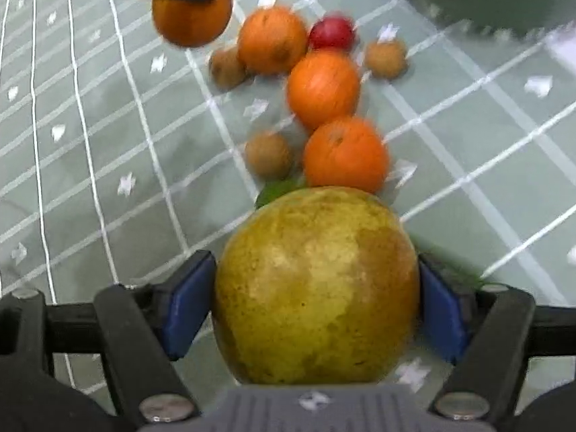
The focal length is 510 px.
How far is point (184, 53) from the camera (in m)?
0.375
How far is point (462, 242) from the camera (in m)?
0.234
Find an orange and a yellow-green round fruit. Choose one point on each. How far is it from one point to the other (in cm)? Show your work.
Orange: pixel (343, 152), depth ≈ 24.2 cm
Yellow-green round fruit: pixel (317, 283), depth ≈ 10.9 cm
Difference in the image plane ≈ 3.0 cm
Depth difference = 24.2 - 10.9 = 13.3 cm
Total distance = √(difference in the image plane² + depth difference²) = √(3.0² + 13.3²) = 13.6 cm
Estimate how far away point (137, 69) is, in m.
0.381
